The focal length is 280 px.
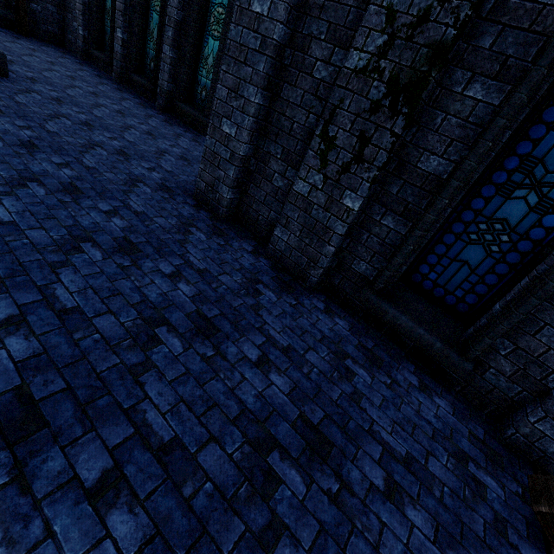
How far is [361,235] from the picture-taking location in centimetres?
382

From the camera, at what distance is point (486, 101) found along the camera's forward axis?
275 centimetres

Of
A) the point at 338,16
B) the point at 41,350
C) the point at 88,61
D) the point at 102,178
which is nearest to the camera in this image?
the point at 41,350

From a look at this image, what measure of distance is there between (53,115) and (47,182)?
3255 millimetres

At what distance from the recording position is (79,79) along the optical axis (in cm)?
912

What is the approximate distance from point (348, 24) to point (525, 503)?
214 inches

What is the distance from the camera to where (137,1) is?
9.39 metres

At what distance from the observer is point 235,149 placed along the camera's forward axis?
171 inches

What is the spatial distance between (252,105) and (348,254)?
101 inches

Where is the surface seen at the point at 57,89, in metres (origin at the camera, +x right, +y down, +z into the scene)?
(-5.85, -4.99, 7.38)

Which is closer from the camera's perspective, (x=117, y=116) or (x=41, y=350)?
(x=41, y=350)

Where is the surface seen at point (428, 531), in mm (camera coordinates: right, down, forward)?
(1162, 1961, 2131)

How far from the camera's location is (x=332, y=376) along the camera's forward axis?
3.03 m

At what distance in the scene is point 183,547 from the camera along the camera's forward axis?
1.58m

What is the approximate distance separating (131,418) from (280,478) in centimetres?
117

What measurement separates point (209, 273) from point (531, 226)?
381 cm

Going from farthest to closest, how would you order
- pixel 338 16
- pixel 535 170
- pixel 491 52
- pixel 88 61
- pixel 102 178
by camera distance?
pixel 88 61, pixel 102 178, pixel 338 16, pixel 535 170, pixel 491 52

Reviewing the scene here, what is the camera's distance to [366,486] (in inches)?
87.8

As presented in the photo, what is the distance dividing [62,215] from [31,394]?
96.0 inches

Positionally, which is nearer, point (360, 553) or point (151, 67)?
point (360, 553)

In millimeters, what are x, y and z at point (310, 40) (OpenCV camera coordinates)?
(429, -3050, 3568)

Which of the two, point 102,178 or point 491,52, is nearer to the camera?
point 491,52

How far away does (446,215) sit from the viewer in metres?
3.16
